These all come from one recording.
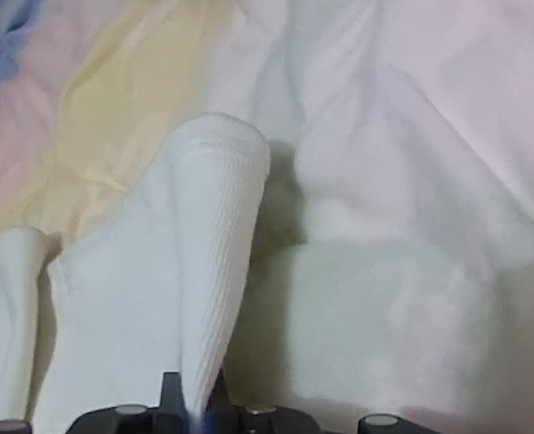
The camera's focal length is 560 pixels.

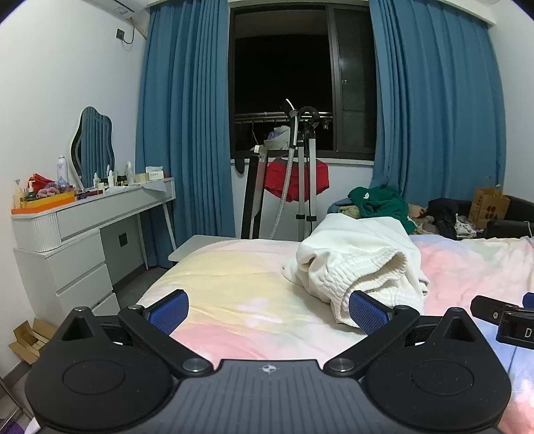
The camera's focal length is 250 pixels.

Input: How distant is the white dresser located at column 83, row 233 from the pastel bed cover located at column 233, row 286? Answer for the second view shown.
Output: 93.3 centimetres.
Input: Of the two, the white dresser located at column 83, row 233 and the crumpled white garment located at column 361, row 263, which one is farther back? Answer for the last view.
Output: The white dresser.
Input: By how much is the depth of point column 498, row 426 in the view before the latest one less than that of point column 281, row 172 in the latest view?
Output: 137.4 centimetres.
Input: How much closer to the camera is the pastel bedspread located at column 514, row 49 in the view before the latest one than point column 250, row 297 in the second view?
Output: 32.0 centimetres.
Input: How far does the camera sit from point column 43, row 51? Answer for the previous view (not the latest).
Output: 57.9 centimetres.
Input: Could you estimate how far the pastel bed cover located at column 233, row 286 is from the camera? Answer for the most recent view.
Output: 49.2 centimetres.
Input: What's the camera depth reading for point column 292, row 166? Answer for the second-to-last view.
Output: 21.0 centimetres.
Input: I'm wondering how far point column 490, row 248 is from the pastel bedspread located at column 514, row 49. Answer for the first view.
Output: 5.7 centimetres.
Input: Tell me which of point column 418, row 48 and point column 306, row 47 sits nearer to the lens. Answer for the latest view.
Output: Point column 418, row 48.
